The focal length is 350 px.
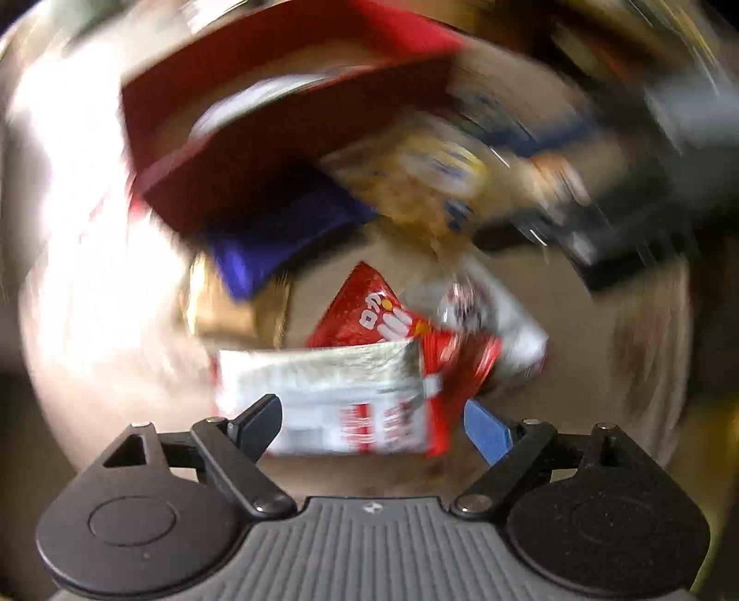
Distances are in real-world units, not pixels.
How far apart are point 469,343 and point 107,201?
1.013 ft

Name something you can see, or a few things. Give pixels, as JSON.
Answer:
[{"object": "white-and-red packet", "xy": [333, 398]}]

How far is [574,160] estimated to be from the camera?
252mm

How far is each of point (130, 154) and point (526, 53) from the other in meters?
0.531

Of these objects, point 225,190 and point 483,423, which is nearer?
point 483,423

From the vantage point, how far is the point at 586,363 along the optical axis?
0.199 meters

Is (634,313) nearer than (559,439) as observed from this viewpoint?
No

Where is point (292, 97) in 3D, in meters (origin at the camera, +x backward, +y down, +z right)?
(-0.159, -0.125, -0.045)

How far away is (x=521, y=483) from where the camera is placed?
0.220 ft

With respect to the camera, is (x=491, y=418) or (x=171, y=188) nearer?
(x=491, y=418)

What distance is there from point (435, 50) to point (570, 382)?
0.247 metres

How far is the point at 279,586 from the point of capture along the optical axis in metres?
0.039

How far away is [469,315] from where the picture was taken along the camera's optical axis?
196 mm

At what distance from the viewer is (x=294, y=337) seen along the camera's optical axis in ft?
0.645

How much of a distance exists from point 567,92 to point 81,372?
541 mm

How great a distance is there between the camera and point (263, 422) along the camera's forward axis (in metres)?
0.112

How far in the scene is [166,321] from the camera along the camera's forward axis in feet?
0.640

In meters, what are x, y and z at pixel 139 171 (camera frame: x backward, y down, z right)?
(-0.158, -0.091, -0.141)
